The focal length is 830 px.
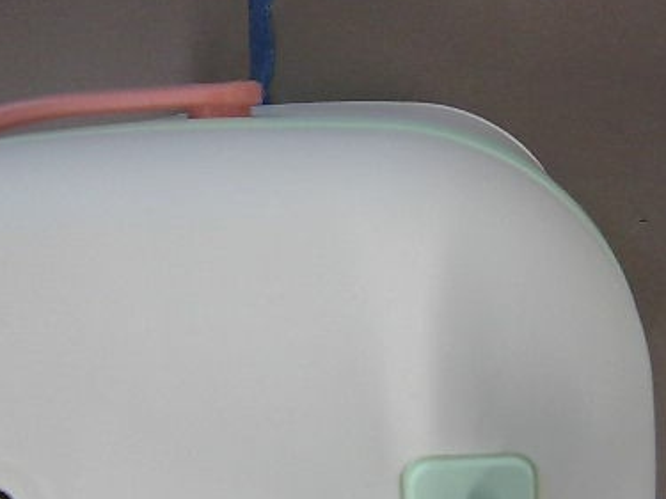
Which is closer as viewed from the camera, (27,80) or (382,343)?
(382,343)

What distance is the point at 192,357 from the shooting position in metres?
0.160

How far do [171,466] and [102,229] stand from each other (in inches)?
1.88

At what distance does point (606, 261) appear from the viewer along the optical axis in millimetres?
162

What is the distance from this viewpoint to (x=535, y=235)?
0.155 m

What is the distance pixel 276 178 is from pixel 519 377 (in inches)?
2.34

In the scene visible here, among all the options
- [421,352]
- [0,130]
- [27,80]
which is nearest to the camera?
[421,352]

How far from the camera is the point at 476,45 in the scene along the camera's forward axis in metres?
0.313

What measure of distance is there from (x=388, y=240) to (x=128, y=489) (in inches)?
2.84

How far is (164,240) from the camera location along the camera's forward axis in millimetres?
159

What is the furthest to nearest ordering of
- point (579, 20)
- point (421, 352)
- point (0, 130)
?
point (579, 20) > point (0, 130) > point (421, 352)

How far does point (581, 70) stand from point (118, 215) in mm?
209

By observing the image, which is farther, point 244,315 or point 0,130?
point 0,130

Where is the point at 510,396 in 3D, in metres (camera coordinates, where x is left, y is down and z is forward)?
(-0.033, 0.028, 0.153)

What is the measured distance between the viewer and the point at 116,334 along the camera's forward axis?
0.162m

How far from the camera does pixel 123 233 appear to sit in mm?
160

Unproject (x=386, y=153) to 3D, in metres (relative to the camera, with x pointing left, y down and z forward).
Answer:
(-0.010, -0.018, 0.159)

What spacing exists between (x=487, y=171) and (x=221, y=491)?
3.21 inches

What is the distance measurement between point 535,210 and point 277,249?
0.163ft

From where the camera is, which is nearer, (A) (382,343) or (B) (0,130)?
(A) (382,343)

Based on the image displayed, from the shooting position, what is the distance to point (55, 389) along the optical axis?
166mm

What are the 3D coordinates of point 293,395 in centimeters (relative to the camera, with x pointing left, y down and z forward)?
(0.7, 2.8, 15.8)

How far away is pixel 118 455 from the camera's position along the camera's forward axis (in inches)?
6.56
